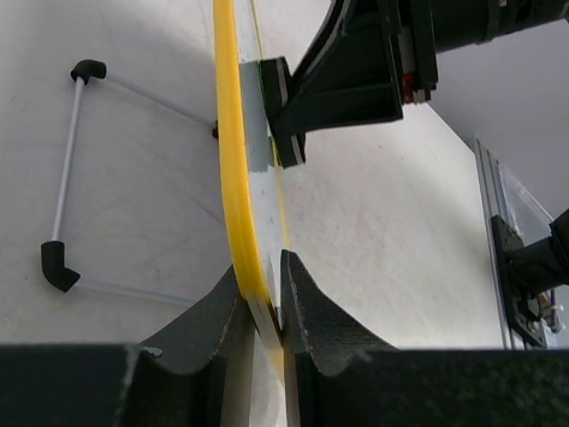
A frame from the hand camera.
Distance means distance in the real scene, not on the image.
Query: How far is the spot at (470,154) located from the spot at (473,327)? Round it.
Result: They're about 38 centimeters apart.
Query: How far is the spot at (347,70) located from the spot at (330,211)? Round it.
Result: They're about 16 centimeters apart.
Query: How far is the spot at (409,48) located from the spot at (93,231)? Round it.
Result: They're about 20 centimeters apart.
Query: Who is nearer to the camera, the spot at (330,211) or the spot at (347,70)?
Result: Pretty sure it's the spot at (347,70).
